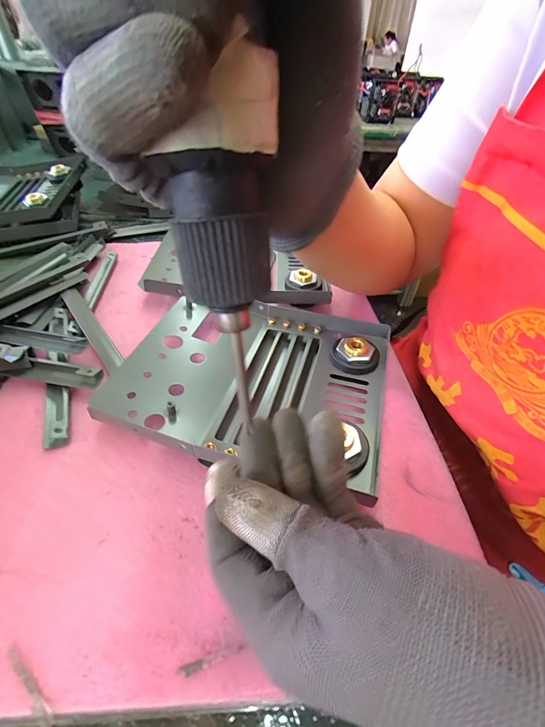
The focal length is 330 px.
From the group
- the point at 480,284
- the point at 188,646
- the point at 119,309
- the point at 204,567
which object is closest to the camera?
the point at 188,646

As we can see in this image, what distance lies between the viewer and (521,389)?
175mm

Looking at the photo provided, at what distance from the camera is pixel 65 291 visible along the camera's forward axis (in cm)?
31.3

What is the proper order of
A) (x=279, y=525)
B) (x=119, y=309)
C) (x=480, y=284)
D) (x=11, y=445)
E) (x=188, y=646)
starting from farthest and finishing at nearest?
(x=119, y=309)
(x=11, y=445)
(x=480, y=284)
(x=188, y=646)
(x=279, y=525)

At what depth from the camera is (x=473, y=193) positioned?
22.2 centimetres

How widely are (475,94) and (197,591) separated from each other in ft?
1.089

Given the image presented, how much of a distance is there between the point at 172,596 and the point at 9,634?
0.072 meters

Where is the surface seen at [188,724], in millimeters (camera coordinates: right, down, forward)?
(-35, 150, 136)

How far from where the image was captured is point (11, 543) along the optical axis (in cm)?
17.6

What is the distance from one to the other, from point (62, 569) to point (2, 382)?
16.9 centimetres

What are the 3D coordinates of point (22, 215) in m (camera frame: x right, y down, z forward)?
(-0.305, -0.180, 0.398)

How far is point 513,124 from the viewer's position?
175mm

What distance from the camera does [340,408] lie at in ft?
0.758

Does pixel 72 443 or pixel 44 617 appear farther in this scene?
pixel 72 443

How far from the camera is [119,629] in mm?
153

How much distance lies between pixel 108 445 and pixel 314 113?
0.214m

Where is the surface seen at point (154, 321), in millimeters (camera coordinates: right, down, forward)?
(-118, -42, 326)

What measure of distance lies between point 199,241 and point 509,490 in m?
0.214

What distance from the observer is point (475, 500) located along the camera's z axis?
23.7cm

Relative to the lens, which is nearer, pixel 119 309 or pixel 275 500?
pixel 275 500

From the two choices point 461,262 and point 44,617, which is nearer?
point 44,617

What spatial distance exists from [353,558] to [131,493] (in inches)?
5.66

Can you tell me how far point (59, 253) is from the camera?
37.6cm
